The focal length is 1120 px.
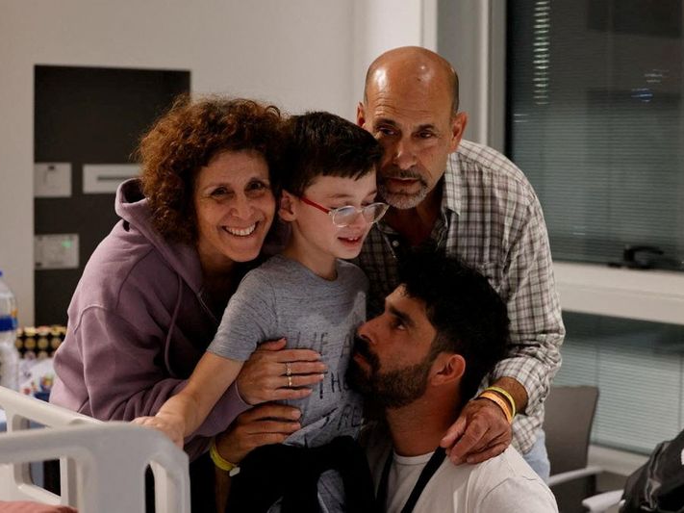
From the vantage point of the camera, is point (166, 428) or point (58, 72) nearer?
point (166, 428)

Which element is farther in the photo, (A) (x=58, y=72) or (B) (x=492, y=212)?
(A) (x=58, y=72)

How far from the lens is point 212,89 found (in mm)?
4174

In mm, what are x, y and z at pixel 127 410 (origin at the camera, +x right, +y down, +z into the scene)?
(-365, 262, 1903)

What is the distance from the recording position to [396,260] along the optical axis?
2.29 meters

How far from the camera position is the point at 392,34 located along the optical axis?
13.8 ft

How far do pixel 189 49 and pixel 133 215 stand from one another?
2.26 m

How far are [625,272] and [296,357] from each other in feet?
7.22

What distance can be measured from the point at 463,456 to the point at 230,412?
423 millimetres

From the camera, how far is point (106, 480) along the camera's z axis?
1.28 m

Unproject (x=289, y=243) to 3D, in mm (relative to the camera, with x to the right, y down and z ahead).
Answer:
(-95, -24, 2009)

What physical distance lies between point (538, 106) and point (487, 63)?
0.25 metres

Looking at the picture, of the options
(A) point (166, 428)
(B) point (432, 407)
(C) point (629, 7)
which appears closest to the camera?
(A) point (166, 428)

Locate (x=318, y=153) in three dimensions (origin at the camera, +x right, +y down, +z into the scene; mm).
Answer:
(-39, -176, 1912)

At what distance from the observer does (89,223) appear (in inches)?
164

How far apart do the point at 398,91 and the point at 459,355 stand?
0.51 metres

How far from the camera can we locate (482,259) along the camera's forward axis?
7.72 feet

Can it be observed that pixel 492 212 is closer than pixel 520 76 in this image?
Yes

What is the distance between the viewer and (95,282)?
1.94m

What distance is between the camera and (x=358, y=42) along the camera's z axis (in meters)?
4.43

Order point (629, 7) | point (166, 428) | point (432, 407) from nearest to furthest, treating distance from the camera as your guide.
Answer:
point (166, 428)
point (432, 407)
point (629, 7)

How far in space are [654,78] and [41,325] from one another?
2.32 meters

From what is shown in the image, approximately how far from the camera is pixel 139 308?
6.34ft
